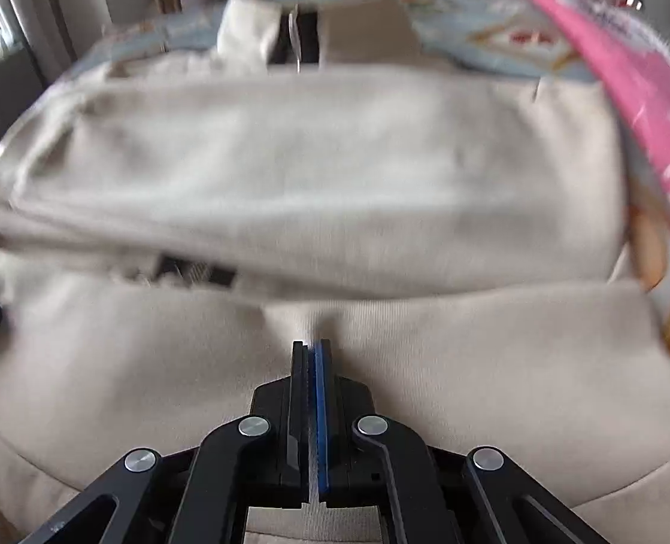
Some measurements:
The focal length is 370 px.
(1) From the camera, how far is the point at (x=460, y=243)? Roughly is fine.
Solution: The point at (x=460, y=243) sits 15 centimeters from the camera.
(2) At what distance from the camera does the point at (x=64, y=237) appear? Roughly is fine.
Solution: From the lens, the point at (x=64, y=237) is about 16 centimeters away.
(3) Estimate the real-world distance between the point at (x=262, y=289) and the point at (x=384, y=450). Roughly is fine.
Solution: As the crow flies, the point at (x=262, y=289) to the point at (x=384, y=450) is 9 centimeters.
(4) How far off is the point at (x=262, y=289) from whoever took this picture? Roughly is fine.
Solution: Looking through the camera, the point at (x=262, y=289) is about 15 centimeters away.
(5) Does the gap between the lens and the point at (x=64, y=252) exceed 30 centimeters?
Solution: no
